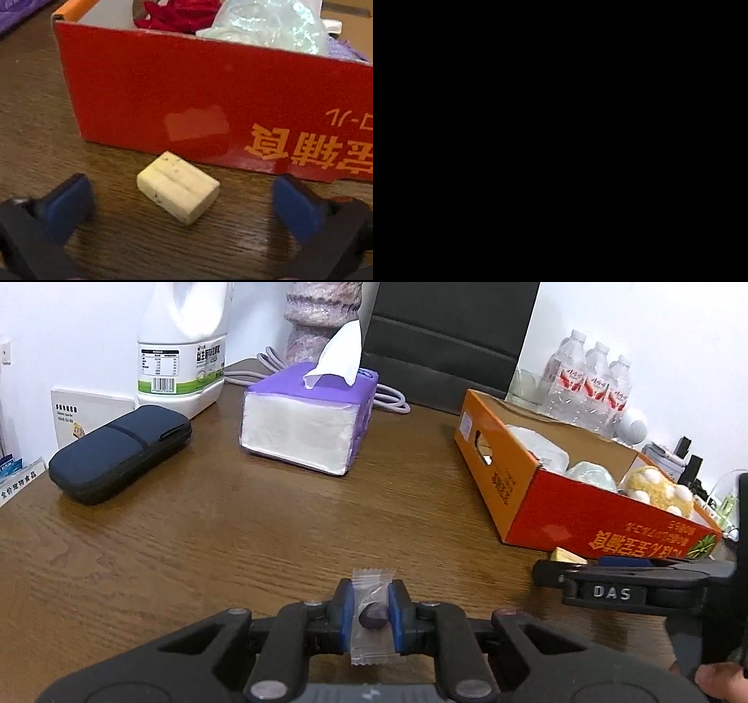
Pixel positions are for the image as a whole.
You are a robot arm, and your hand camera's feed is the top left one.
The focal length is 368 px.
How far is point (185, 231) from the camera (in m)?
0.145
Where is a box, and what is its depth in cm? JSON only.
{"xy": [305, 118], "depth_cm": 13.9}
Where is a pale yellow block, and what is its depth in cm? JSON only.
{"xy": [178, 185], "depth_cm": 15.0}
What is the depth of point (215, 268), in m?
0.132
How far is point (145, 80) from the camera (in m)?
0.148
